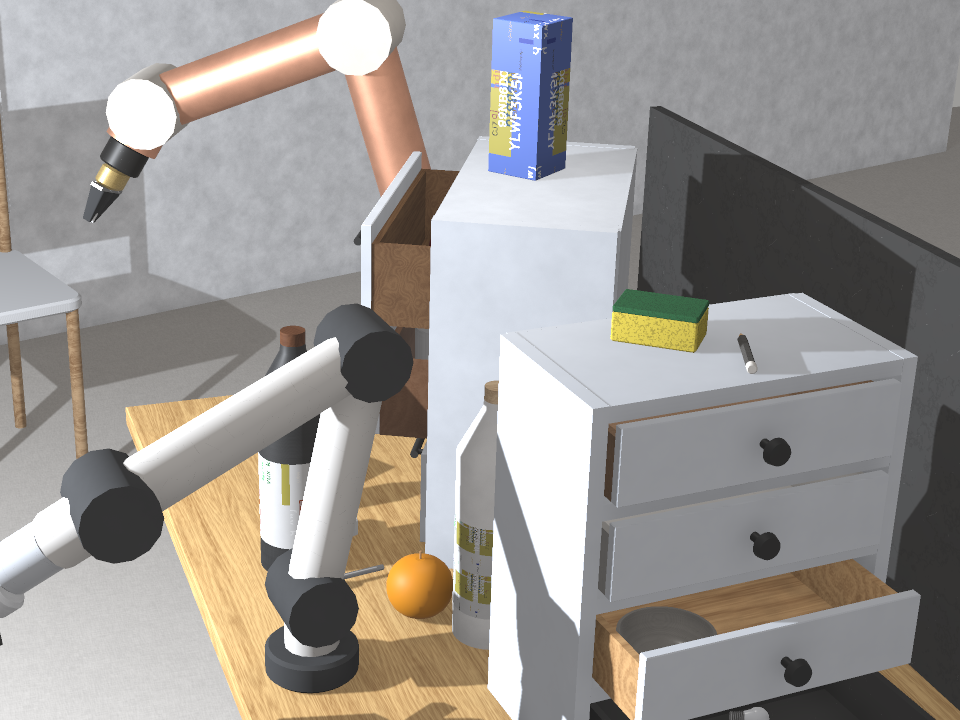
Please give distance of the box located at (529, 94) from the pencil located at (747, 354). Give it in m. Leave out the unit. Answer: 0.57
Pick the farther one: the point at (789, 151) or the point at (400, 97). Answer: point at (789, 151)
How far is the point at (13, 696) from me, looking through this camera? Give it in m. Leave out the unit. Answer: 2.93
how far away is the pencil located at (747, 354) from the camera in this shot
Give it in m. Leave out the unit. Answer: 1.56
